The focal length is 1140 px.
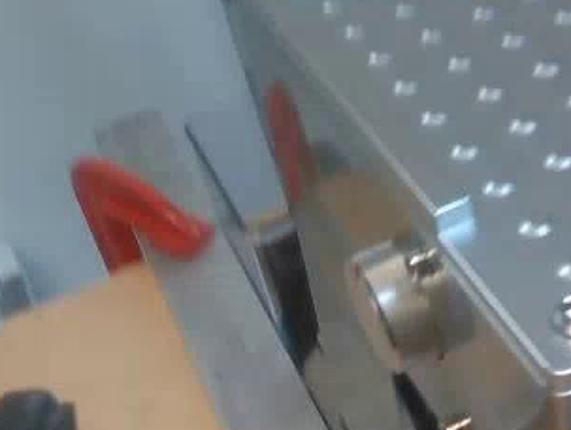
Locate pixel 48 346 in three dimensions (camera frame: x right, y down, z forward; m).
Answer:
(-0.161, 0.089, 0.777)

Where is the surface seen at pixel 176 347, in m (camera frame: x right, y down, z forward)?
(-0.072, 0.087, 0.749)

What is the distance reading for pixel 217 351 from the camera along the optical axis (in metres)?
0.668

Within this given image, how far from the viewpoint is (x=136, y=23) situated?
89.9 centimetres

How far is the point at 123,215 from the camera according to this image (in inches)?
30.17

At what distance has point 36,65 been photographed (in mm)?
887

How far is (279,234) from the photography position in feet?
2.152

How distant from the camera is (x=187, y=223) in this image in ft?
2.412

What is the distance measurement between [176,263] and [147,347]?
0.062 m

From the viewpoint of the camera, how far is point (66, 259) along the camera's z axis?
0.969m

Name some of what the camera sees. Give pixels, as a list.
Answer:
- knob (394, 295)

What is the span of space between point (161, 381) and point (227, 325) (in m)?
0.075

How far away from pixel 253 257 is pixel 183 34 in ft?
0.994

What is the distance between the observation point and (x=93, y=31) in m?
0.889
